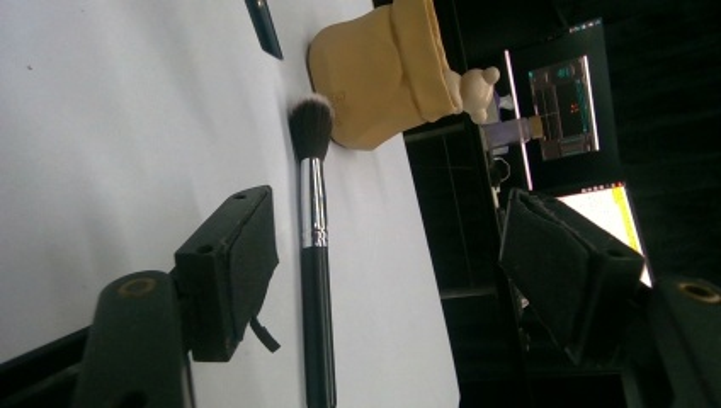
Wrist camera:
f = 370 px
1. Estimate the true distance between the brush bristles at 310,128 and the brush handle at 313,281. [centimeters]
7.6 cm
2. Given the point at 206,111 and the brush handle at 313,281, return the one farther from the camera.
The brush handle at 313,281
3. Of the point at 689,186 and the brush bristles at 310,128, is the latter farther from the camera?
No
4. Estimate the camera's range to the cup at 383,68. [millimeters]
208 mm
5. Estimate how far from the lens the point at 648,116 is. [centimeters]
193.9 cm
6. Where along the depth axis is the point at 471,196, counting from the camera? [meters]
1.693 m
